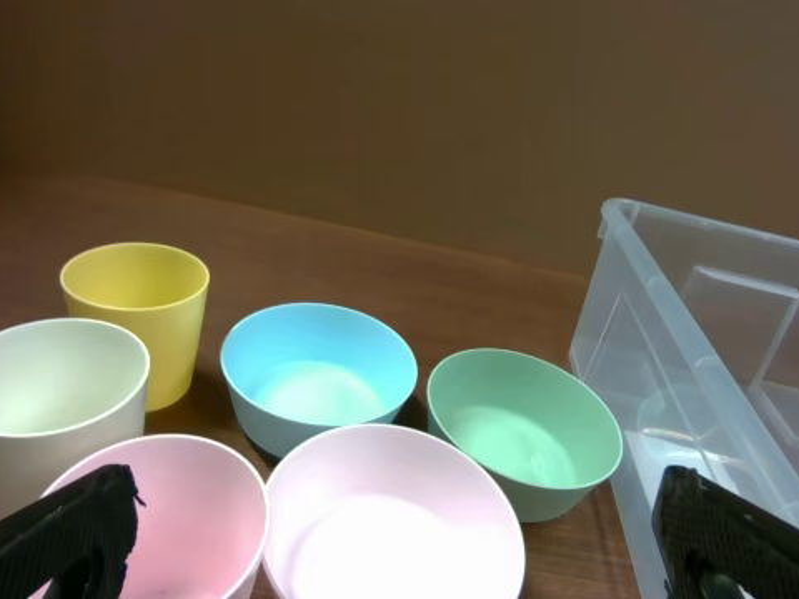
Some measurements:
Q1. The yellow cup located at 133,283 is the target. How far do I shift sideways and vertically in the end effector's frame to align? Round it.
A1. 16 cm to the left and 7 cm down

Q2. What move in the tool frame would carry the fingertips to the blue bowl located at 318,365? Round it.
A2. 6 cm to the left, 14 cm down and 26 cm forward

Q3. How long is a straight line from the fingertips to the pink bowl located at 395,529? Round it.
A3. 20 cm

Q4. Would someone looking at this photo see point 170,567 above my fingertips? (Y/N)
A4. N

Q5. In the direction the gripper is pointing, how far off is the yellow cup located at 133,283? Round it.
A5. 23 cm

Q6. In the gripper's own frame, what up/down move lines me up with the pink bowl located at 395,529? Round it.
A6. 16 cm down

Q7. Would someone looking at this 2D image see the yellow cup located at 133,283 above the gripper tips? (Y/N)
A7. Y

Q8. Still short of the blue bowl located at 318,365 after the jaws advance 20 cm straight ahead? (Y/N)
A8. Y

